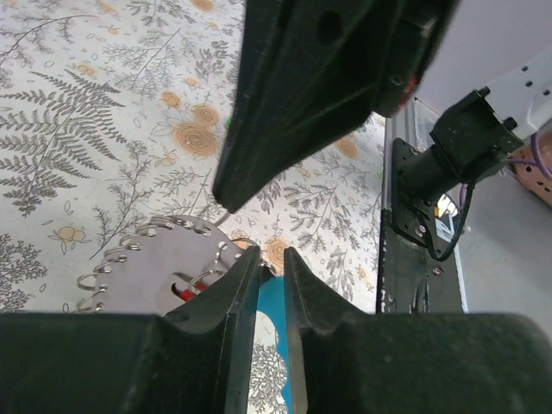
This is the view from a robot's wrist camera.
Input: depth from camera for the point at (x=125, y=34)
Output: Roughly 371 mm from the viewpoint.
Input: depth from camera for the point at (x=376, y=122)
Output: Roughly 551 mm from the viewpoint.
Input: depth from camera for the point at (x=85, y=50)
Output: Roughly 330 mm from the viewpoint.
